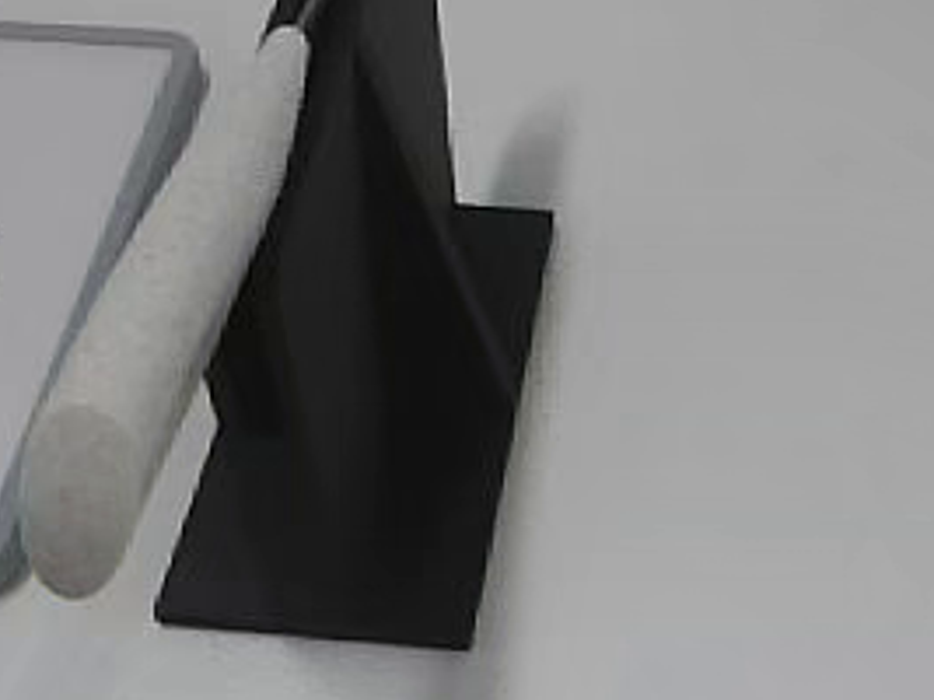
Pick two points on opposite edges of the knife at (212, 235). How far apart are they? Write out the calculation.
Actual span ~ 2.0 cm
Opposite edges: (148, 207), (253, 254)
Span in pixels = sqrt((253 - 148)**2 + (254 - 207)**2) = 115 px
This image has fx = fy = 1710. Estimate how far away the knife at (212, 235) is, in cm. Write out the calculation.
Distance from the camera = focal length * actual span / span in pixels = 1710 * 2.0 / 115 = 29.7 cm
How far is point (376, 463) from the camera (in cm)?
43.3
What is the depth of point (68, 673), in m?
0.41
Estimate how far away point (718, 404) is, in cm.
46.6
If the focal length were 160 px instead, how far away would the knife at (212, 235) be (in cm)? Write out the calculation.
Distance from the camera = focal length * actual span / span in pixels = 160 * 2.0 / 115 = 2.8 cm
